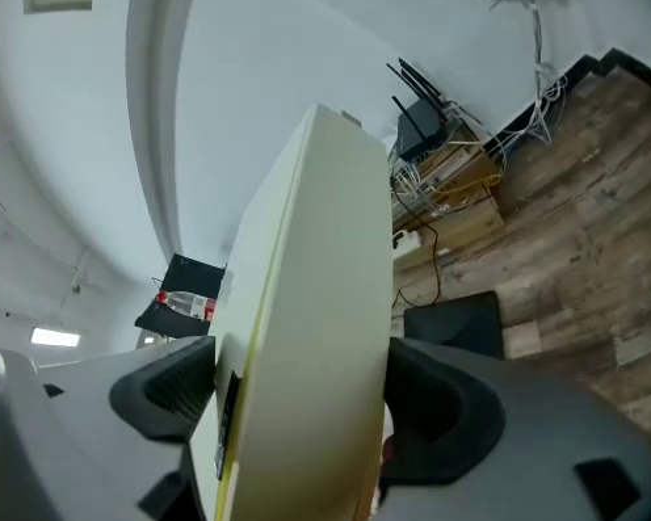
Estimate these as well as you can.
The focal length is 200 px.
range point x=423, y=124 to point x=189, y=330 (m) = 1.538
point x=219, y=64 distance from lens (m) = 0.474
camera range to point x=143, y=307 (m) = 2.960
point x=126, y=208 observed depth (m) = 1.009
